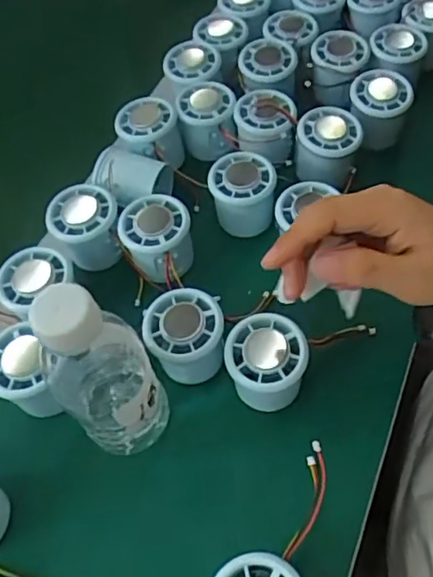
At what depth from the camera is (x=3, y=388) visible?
0.401 metres

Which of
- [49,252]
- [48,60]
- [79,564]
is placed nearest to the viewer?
[79,564]

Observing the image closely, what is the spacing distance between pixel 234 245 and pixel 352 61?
0.701ft

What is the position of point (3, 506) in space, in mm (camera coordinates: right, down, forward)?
(-146, 149, 418)

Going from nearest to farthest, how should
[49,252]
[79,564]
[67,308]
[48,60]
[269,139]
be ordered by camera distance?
[67,308] < [79,564] < [49,252] < [269,139] < [48,60]

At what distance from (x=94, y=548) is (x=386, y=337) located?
0.256 meters

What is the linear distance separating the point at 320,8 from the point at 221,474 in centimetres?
46.6

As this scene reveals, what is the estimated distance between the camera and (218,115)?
0.510 meters

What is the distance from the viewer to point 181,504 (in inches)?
15.92

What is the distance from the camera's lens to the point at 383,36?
533mm

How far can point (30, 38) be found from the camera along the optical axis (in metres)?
1.032

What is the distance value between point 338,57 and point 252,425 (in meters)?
0.347

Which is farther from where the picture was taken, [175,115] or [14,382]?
[175,115]

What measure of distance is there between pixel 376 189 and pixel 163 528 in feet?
0.867

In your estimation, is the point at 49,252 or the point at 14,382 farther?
the point at 49,252

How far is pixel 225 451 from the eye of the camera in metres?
0.417

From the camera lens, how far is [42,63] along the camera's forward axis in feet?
3.651

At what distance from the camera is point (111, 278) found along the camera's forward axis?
512 mm

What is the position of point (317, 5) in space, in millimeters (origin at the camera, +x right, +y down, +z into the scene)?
(106, -299, 572)

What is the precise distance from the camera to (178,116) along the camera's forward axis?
0.516 metres

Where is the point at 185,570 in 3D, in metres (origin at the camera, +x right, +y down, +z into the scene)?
(-0.019, 0.183, 0.392)

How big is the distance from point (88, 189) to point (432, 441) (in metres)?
0.360
